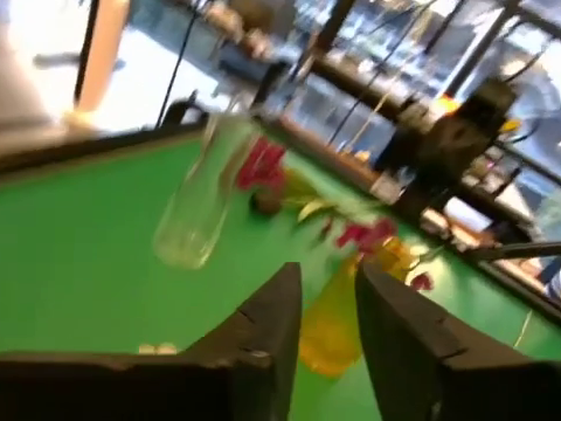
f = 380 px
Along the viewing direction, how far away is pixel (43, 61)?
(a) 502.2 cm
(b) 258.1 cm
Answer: (b) 258.1 cm
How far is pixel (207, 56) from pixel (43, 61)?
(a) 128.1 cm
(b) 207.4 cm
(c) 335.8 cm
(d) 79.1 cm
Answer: (a) 128.1 cm
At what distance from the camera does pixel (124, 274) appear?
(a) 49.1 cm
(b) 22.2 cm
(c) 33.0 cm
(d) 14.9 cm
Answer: (c) 33.0 cm
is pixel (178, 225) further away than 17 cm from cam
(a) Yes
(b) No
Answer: (a) Yes
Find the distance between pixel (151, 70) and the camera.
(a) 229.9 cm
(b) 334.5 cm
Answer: (b) 334.5 cm
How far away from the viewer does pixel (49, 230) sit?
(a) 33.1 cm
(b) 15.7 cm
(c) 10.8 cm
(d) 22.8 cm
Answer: (a) 33.1 cm
